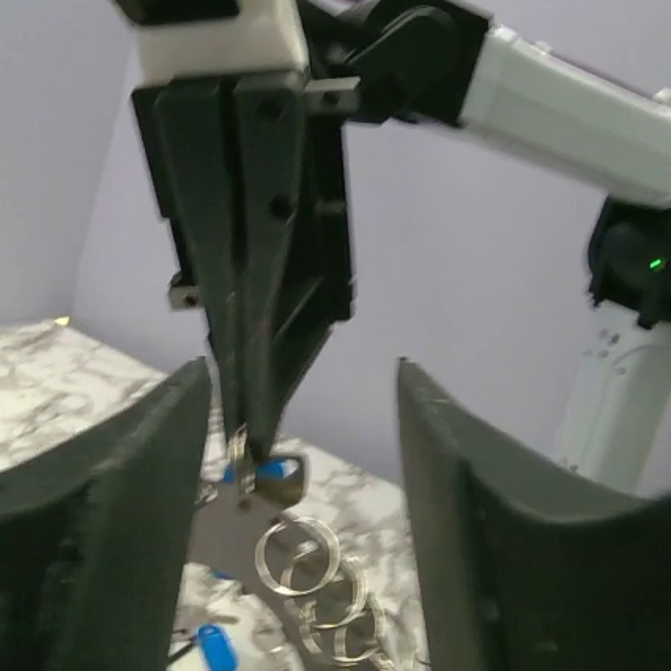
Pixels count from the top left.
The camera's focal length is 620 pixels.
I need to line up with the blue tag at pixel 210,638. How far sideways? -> 8.3cm left
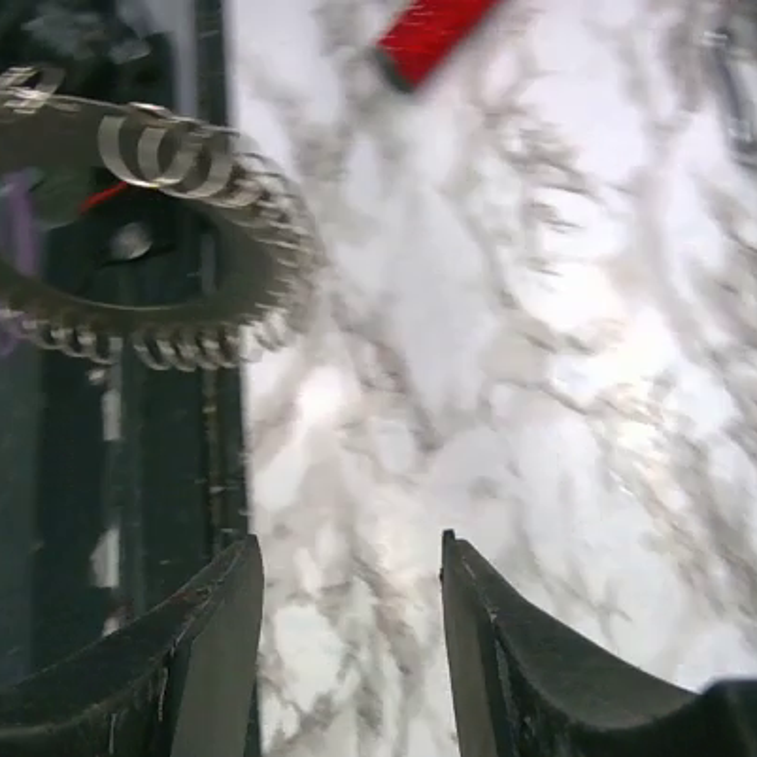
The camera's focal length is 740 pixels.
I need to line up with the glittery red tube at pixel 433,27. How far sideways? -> 4.3cm right
